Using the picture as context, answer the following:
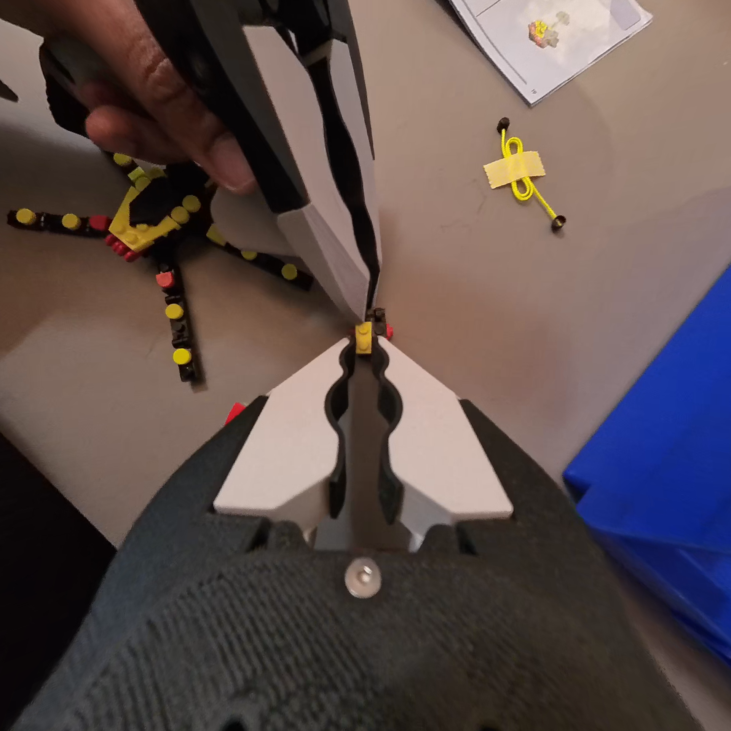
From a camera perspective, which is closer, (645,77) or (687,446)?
(687,446)

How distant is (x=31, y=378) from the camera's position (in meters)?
0.159

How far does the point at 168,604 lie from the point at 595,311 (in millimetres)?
215

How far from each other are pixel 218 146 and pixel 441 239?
11.9cm

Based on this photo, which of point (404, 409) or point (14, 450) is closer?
point (404, 409)

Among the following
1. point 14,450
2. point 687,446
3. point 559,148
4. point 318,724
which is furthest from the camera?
point 559,148

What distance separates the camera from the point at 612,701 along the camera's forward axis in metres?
0.038

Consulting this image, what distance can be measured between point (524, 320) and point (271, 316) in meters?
0.141

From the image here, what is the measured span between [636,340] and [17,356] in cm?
33.5

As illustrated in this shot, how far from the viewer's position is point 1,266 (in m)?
0.165

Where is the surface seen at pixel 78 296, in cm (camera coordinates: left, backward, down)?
(15.4, -16.5, -3.7)

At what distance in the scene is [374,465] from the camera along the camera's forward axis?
161 millimetres

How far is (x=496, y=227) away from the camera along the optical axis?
17.7 centimetres

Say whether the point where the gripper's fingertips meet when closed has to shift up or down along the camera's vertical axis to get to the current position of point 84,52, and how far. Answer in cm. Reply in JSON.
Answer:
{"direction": "up", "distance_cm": 9.4}

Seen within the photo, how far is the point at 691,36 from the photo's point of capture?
0.194 metres

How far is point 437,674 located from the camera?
4.1 cm

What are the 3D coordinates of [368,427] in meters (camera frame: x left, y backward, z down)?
(-0.002, -0.163, 0.033)

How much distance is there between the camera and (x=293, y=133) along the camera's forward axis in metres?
0.091

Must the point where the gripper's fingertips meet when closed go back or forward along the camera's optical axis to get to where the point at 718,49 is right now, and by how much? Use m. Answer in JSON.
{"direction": "forward", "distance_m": 0.041}

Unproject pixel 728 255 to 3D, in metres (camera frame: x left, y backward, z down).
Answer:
(-0.212, -0.179, -0.064)

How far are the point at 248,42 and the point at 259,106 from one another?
0.044 feet

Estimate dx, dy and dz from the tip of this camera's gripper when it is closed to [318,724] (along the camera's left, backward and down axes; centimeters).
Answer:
(0.6, 11.6, 5.8)

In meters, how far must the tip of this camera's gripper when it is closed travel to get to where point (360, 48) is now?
0.181

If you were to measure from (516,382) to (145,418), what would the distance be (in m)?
0.198

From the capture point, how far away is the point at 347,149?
121 millimetres

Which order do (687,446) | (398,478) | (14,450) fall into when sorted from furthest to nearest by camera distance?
(14,450) → (687,446) → (398,478)

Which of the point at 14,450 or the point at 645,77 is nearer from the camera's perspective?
the point at 14,450
